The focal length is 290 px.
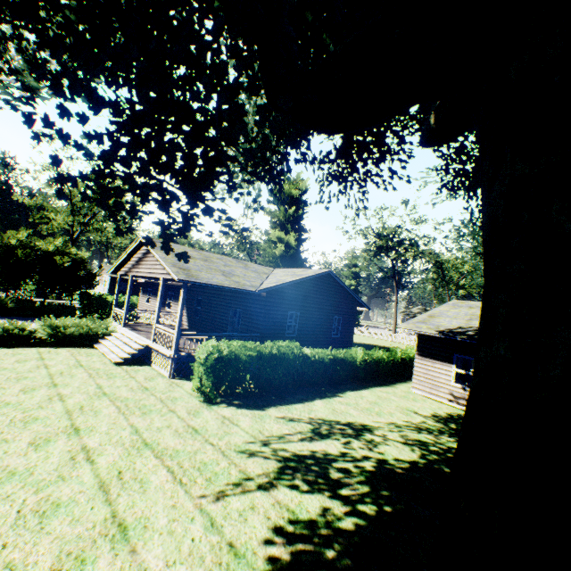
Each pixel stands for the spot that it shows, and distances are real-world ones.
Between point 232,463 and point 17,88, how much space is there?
10.6 m

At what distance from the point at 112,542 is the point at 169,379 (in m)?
8.61

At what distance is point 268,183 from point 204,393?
7982 millimetres

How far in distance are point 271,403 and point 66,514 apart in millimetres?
7392

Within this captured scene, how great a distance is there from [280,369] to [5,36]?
12207 mm

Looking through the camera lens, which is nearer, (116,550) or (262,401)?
(116,550)

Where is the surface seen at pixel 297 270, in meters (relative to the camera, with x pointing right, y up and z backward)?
(0.89, 1.09, -21.17)

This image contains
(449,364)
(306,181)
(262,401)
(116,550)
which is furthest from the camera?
(306,181)

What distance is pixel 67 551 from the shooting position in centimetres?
428

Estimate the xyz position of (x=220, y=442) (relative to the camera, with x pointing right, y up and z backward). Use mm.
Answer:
(-1810, -4406, -7988)

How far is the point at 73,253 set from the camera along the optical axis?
26703mm

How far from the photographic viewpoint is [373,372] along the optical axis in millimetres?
17812

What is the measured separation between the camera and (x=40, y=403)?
884 centimetres

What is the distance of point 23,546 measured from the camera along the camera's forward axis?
4.27 m

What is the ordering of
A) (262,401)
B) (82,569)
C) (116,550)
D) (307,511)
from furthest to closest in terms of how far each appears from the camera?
1. (262,401)
2. (307,511)
3. (116,550)
4. (82,569)

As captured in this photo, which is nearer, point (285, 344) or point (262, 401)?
point (262, 401)

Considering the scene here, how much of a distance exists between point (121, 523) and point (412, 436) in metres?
9.16

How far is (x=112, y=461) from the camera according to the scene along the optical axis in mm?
6527

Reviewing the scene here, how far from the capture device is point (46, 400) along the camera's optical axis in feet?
30.0

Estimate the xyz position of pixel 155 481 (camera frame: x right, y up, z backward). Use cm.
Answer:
(-276, -417, -607)

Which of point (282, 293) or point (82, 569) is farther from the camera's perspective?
point (282, 293)

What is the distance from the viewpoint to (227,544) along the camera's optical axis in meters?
4.78

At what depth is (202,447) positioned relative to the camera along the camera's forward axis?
764 centimetres
